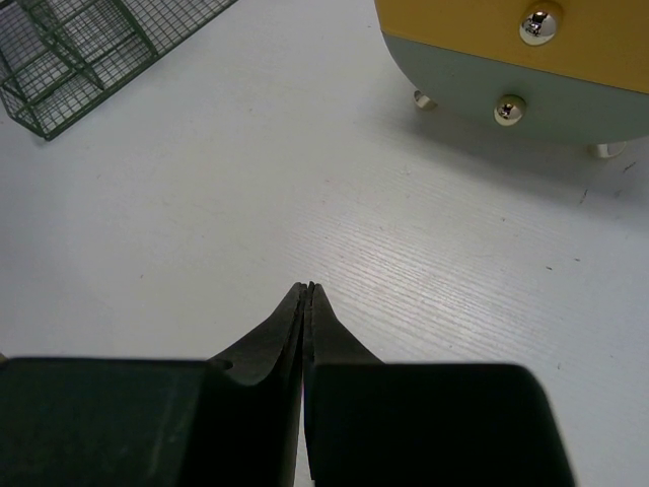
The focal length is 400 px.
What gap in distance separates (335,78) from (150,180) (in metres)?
0.225

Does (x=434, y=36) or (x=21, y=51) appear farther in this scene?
(x=21, y=51)

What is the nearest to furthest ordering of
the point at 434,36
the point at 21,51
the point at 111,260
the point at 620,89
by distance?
the point at 620,89
the point at 434,36
the point at 111,260
the point at 21,51

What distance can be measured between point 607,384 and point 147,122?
1.645 feet

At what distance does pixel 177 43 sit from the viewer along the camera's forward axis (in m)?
0.489

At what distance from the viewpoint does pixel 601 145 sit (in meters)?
0.310

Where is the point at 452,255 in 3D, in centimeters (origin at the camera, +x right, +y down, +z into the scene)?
(10.5, 0.5, 32.6)

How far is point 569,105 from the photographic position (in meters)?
0.272

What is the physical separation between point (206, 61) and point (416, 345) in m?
0.399

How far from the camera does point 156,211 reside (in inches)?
16.11

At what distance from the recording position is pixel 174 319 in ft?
1.189

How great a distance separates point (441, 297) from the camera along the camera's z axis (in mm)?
316

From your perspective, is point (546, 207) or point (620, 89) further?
point (546, 207)

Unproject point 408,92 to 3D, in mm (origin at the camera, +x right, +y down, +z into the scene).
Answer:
(82, -154, 390)

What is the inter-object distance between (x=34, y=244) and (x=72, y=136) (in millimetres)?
140

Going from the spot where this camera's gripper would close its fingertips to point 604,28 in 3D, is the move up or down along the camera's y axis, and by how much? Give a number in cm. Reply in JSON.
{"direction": "up", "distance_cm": 13.7}

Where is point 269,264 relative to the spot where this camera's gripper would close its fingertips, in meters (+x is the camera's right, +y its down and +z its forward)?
(-0.044, -0.003, 0.211)

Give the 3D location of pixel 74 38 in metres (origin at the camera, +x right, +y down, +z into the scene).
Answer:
(-0.343, -0.290, 0.538)

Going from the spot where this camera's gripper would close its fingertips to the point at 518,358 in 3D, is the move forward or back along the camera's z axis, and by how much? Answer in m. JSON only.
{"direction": "forward", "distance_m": 0.135}

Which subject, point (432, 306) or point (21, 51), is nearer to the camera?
point (432, 306)

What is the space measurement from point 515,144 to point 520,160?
1.7cm

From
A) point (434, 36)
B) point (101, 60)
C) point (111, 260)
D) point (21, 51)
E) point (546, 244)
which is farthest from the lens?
point (21, 51)

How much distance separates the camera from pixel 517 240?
318 millimetres

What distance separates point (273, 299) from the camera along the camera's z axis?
0.348 metres

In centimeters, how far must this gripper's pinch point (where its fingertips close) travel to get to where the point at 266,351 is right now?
6.6

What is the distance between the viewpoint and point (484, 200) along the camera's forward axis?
0.336 metres

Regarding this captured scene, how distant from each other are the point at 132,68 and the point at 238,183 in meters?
0.240
